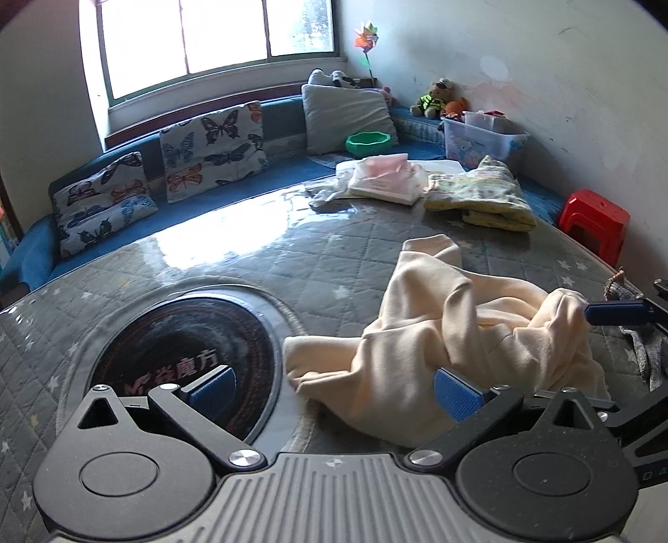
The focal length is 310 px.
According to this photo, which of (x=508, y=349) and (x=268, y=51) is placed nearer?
(x=508, y=349)

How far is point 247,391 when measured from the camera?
0.855ft

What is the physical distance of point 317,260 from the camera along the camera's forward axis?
39.9 centimetres

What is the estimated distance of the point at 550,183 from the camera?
126.8 centimetres

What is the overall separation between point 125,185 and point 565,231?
2177 mm

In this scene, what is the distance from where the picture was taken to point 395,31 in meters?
1.64

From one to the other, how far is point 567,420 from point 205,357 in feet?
0.99

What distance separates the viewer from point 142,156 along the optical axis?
137.6 cm

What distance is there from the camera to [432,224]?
45.2 centimetres

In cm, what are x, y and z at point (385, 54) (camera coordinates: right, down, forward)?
(37.6, -183.6, 184.5)

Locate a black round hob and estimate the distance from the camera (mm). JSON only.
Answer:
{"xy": [180, 355], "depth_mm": 294}

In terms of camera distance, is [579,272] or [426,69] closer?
[579,272]

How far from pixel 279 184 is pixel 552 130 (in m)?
1.43

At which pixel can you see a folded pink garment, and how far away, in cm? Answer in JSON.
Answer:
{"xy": [388, 179], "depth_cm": 49.0}

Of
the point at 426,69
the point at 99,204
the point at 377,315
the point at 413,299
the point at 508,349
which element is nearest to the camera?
the point at 508,349

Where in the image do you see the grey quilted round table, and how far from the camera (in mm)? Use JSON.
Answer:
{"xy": [259, 259], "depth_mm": 407}

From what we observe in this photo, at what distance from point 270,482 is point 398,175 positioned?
49.7cm

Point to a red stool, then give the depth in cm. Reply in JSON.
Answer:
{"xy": [592, 225], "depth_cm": 91.6}

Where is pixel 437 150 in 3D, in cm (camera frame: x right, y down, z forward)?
(58.8, -83.8, 161.9)

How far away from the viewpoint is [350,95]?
1.73 m

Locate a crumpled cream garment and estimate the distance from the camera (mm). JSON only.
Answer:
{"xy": [451, 334], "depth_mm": 219}

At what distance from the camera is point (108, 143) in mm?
1423
